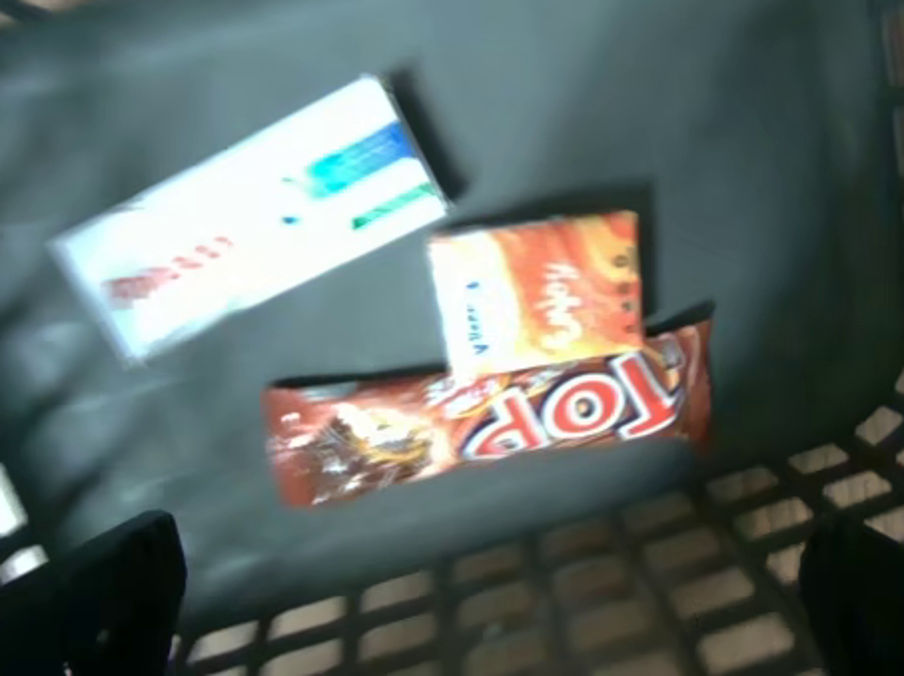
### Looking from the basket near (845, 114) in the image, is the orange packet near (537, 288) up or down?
Down

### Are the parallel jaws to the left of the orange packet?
Yes

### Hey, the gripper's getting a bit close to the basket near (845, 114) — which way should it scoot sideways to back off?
Left

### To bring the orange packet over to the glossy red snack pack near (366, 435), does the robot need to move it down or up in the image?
Down

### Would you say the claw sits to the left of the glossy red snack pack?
No

